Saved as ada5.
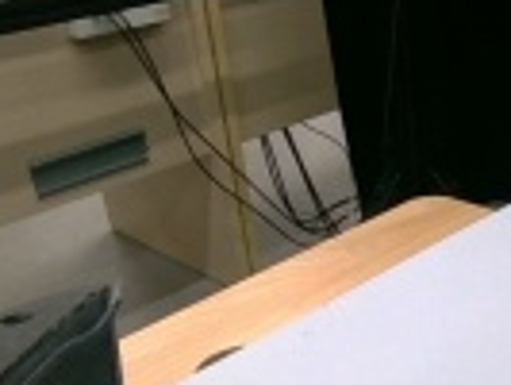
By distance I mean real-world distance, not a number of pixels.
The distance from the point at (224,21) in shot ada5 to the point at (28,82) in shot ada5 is 0.4 metres.
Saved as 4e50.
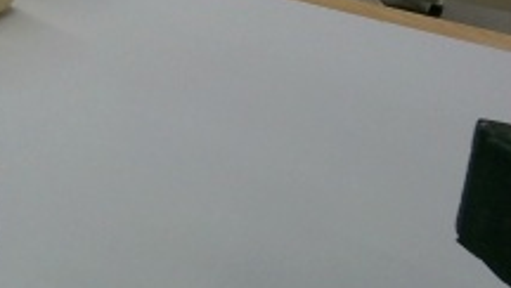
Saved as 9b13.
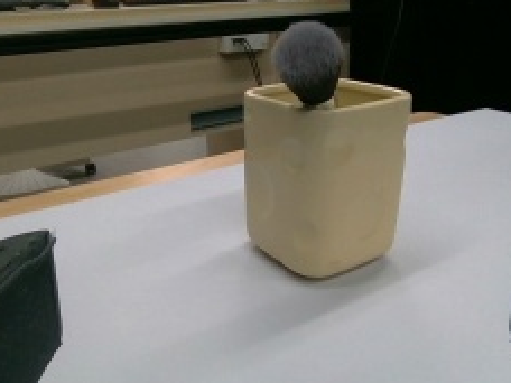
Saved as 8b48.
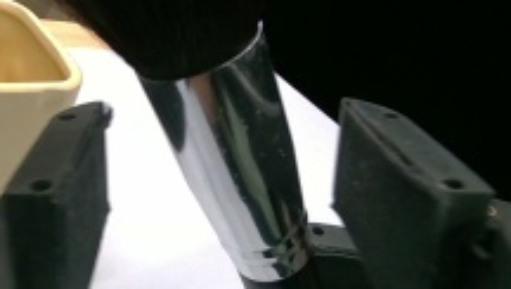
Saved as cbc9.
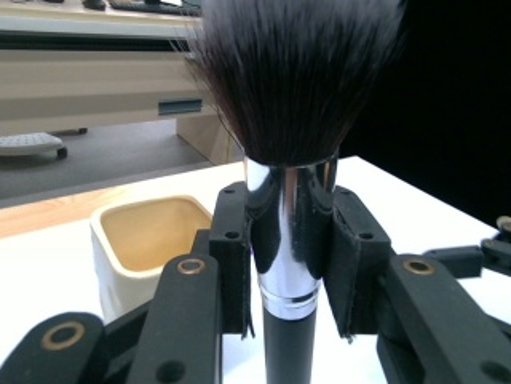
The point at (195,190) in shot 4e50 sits 0.2 metres from the camera.
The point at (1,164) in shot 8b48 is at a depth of 0.2 metres.
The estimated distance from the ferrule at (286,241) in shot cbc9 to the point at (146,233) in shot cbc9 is 0.2 metres.
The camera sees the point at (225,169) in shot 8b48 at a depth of 0.1 metres.
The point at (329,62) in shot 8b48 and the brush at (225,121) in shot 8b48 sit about 1.4 metres from each other.
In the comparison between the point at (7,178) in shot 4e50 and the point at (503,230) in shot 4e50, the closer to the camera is the point at (503,230) in shot 4e50.
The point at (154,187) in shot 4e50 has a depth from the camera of 0.2 metres.
